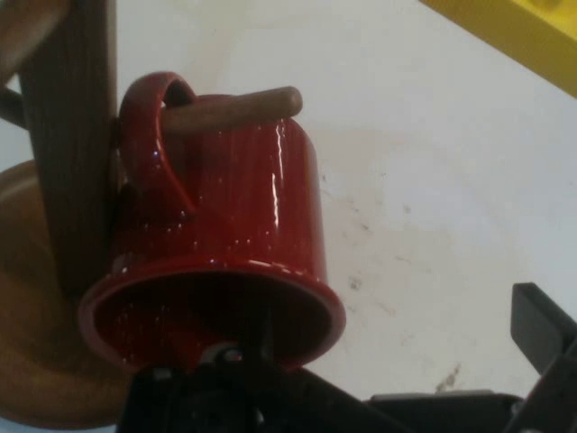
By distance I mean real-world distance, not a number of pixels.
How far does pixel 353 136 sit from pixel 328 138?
0.020 m

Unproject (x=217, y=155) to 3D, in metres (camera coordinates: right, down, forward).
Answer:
(-0.027, -0.023, 0.204)

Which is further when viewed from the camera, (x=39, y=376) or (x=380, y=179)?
(x=380, y=179)

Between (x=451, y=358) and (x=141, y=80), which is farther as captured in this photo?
(x=451, y=358)

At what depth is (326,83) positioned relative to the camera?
1.359ft

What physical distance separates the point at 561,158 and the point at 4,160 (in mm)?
402

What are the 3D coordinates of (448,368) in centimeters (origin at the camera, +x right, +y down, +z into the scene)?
(9.2, 8.9, 31.8)

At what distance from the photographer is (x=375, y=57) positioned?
1.461 feet

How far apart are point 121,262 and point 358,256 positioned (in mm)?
184

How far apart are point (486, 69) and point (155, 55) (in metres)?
0.280

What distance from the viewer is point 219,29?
413 millimetres

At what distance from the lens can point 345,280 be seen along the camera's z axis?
330mm

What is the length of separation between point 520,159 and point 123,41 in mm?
309

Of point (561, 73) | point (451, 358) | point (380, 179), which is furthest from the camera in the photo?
point (561, 73)

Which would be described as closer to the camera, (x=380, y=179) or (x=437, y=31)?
(x=380, y=179)

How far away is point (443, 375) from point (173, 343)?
0.166 meters

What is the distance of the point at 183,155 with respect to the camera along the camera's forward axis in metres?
0.200

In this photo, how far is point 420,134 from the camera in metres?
0.413

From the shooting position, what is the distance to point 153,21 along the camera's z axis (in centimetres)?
39.8

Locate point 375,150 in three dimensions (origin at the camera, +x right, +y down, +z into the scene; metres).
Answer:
(0.062, -0.047, 0.392)

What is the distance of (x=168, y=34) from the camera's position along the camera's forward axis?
39.6 centimetres

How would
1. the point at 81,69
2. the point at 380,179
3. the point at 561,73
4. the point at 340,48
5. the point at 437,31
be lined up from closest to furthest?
the point at 81,69, the point at 380,179, the point at 340,48, the point at 437,31, the point at 561,73

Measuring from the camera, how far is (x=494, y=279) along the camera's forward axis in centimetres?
36.1
